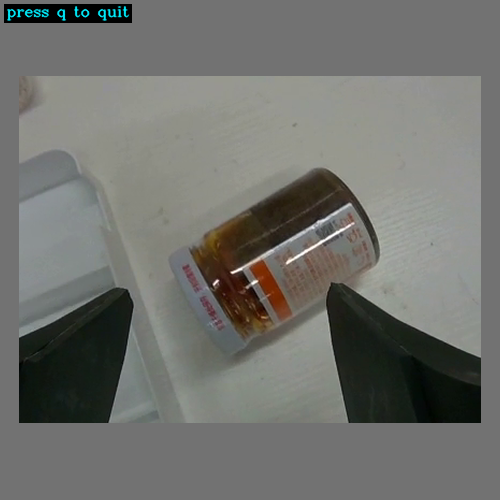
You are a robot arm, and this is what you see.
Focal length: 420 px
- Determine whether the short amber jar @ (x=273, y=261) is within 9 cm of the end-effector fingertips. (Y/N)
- Y
